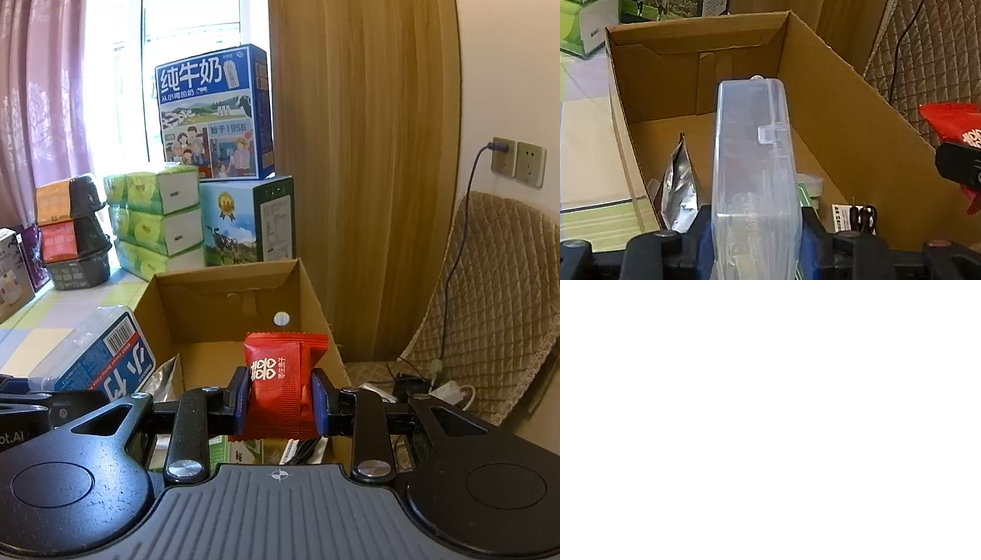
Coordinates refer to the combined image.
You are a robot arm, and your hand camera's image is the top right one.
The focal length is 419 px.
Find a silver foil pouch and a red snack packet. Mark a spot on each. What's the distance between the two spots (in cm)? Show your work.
Silver foil pouch: pixel (678, 186), depth ≈ 32.2 cm
Red snack packet: pixel (962, 130), depth ≈ 20.0 cm
Gap across the image ≈ 17.7 cm
Depth gap = 32.2 − 20.0 = 12.2 cm
Total distance = √(gap across the image² + depth gap²) = √(17.7² + 12.2²) = 21.5 cm
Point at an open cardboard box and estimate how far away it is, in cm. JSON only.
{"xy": [856, 116], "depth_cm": 40.1}
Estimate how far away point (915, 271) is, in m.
0.09
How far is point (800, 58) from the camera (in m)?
0.48
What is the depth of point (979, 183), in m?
0.17
